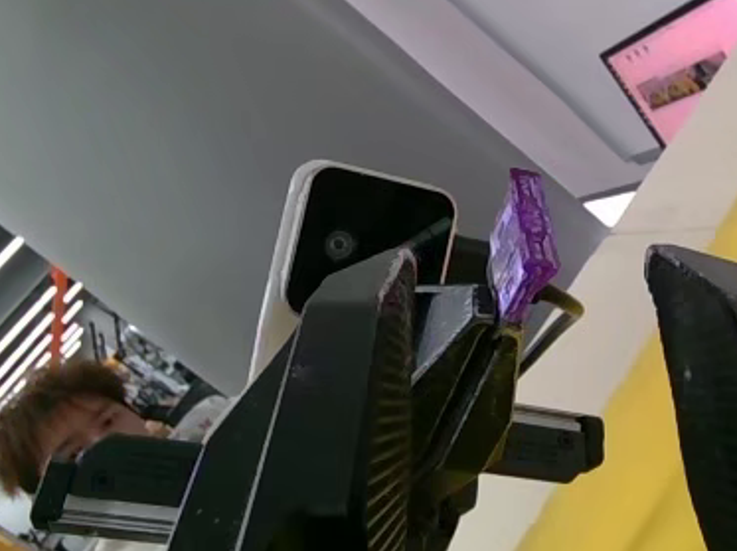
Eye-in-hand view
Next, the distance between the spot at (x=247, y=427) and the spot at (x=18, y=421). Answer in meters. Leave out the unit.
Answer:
1.111
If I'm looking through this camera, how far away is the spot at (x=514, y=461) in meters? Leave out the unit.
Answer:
0.180
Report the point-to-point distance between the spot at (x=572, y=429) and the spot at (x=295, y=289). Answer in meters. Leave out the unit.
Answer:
0.078
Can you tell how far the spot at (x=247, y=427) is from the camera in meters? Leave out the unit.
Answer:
0.069
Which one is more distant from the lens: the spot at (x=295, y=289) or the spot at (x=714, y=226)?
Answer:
spot at (x=714, y=226)
